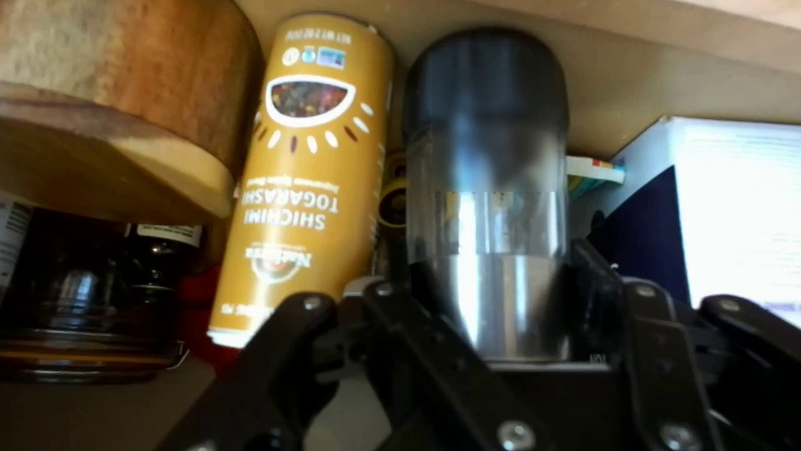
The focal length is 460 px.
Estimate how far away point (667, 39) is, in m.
0.154
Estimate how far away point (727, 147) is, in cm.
20.3
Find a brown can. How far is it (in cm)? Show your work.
Location: (301, 235)
Edge pixels: (244, 172), (377, 201)
Apparent size = sqrt((377 - 244)^2 + (201 - 172)^2) = 136 px
True size: about 4.3 cm
Distance from the camera = focal length * true size / apparent size = 460 * 4.3 / 136 = 14.5 cm
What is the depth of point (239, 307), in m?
0.132
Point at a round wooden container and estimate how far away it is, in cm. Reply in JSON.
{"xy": [132, 72], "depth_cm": 12.0}
